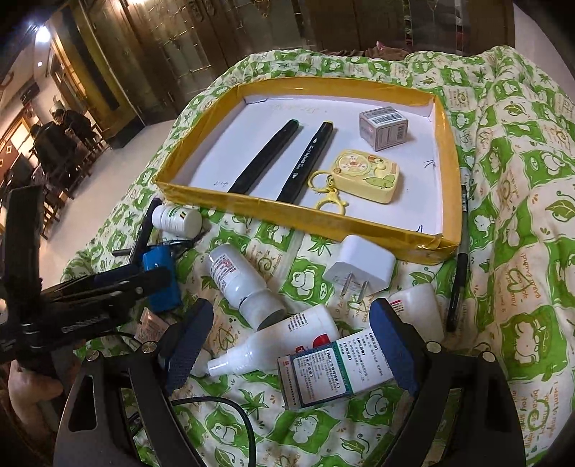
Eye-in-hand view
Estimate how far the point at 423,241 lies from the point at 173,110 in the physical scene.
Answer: Approximately 232 cm.
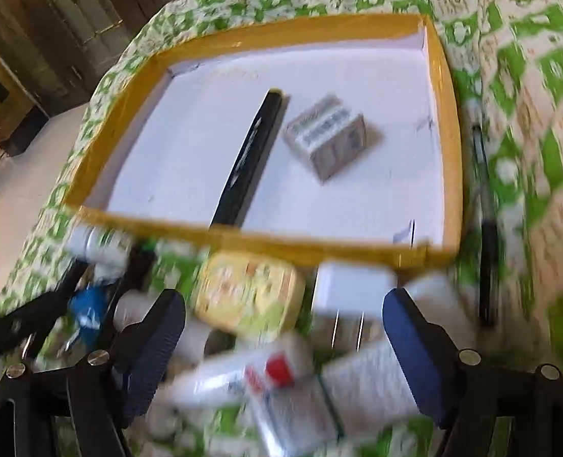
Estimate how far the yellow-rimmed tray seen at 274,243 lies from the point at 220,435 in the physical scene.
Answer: Approximately 12 cm.
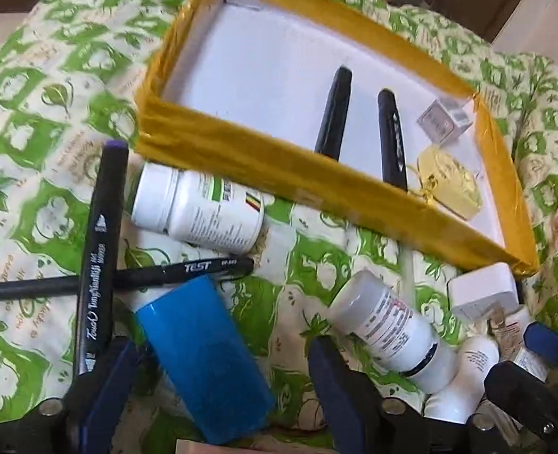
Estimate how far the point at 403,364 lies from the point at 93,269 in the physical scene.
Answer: Approximately 15 cm.
